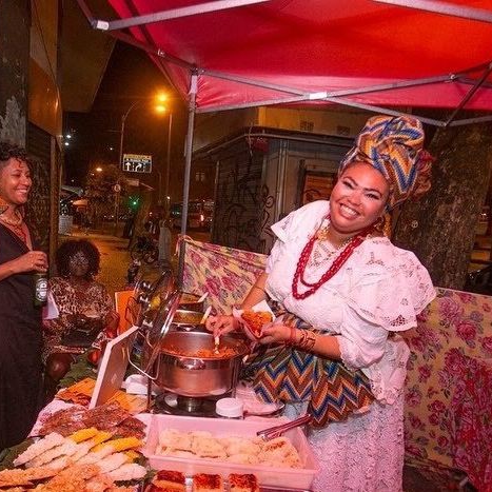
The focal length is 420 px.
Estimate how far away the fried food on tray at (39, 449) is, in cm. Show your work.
Endpoints: (13, 463), (62, 435)
True span: about 22.6 cm
Span in the image = sqrt((62 - 13)^2 + (463 - 435)^2) = 56 px
Depth = focal length * true span / span in the image = 420 * 22.6 / 56 = 169.5 cm
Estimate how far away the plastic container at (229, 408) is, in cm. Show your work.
Endpoints: (215, 409), (243, 409)
True span: about 14.3 cm
Span in the image = 243 - 215 = 28 px
Depth = focal length * true span / span in the image = 420 * 14.3 / 28 = 214.5 cm
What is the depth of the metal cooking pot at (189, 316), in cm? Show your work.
Endpoints: (173, 317), (202, 318)
True span: about 19.8 cm
Span in the image = sqrt((202 - 173)^2 + (318 - 317)^2) = 29 px
Depth = focal length * true span / span in the image = 420 * 19.8 / 29 = 286.8 cm
